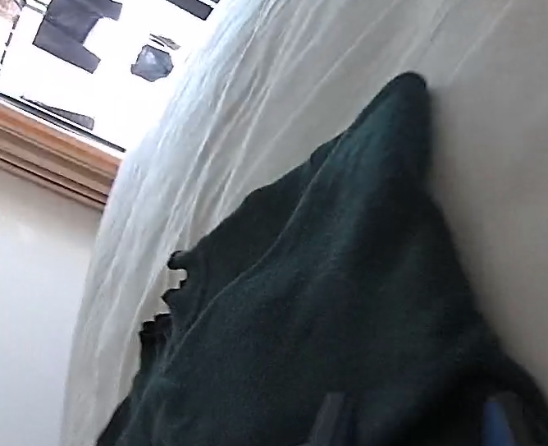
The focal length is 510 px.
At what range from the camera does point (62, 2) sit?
3.065m

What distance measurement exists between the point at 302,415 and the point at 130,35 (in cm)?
365.4

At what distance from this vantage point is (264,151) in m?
0.367

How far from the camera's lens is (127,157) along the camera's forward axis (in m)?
1.478

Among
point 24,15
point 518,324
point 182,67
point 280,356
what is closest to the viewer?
point 518,324

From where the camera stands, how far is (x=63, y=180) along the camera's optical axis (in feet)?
7.762

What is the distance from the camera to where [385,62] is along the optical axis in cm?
26.4

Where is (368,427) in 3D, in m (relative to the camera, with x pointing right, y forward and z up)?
(0.027, 0.141, -0.061)

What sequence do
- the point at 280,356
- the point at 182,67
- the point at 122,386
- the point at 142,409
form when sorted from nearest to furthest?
the point at 280,356, the point at 142,409, the point at 122,386, the point at 182,67

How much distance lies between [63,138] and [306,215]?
7.663 feet

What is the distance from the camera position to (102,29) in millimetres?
3281

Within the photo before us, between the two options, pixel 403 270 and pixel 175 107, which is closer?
pixel 403 270

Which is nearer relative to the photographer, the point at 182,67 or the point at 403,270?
the point at 403,270

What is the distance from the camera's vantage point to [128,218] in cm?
89.5

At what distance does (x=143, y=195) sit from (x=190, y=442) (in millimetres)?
655

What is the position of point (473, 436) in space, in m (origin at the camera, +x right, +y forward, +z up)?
(0.051, 0.116, -0.056)

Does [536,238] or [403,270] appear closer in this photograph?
[536,238]

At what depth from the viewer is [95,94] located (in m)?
3.319

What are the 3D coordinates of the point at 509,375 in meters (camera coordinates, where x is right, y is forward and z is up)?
(0.060, 0.116, -0.040)

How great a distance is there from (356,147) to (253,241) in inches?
3.96

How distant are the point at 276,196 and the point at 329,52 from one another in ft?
0.406

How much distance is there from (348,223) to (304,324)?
0.145ft

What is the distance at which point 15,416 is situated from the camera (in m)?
1.424
